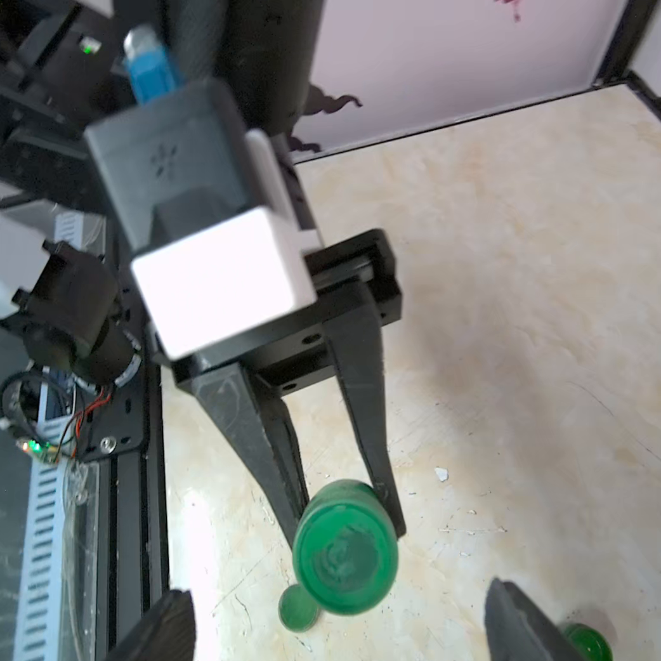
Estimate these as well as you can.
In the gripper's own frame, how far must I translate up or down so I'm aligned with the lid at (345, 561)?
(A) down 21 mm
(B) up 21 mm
A
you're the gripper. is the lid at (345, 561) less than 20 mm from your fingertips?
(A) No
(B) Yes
A
